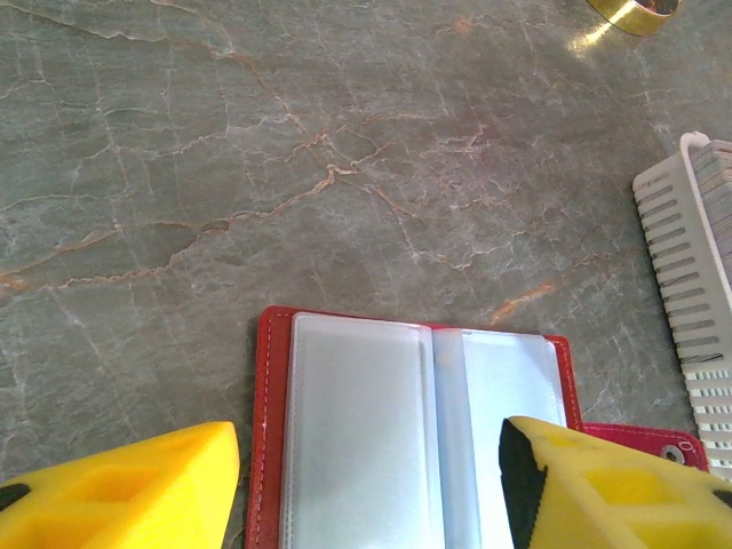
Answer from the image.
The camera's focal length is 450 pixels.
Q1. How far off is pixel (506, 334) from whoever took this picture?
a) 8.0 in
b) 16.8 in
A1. a) 8.0 in

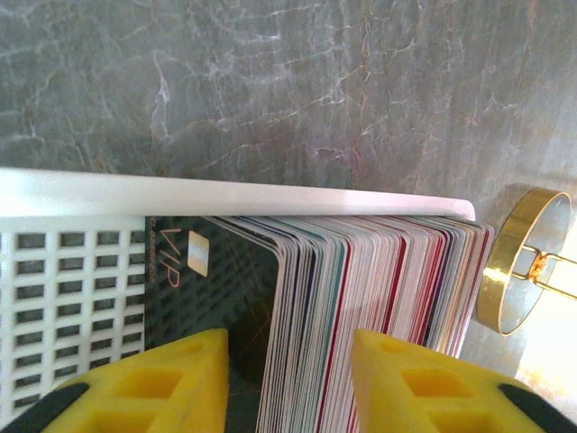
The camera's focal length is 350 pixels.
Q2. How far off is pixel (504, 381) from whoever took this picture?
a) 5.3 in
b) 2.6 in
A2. b) 2.6 in

